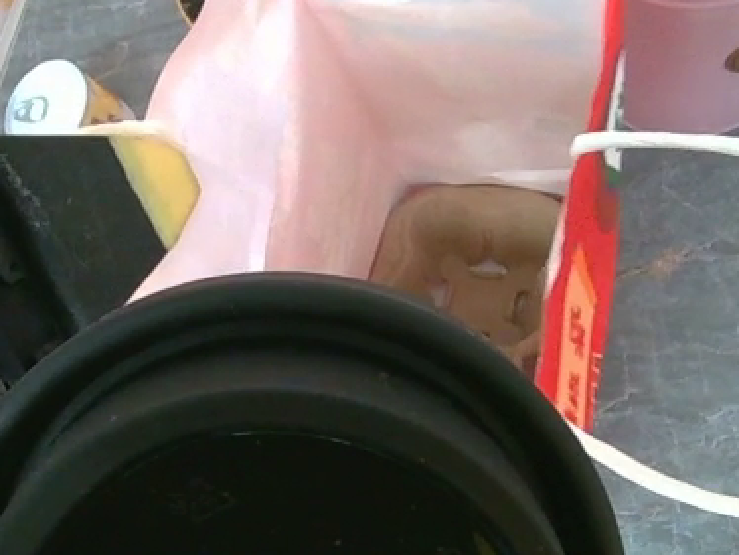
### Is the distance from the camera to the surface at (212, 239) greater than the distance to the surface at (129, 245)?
yep

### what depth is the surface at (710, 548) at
401mm

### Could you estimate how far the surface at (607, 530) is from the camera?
95mm

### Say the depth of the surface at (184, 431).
73mm

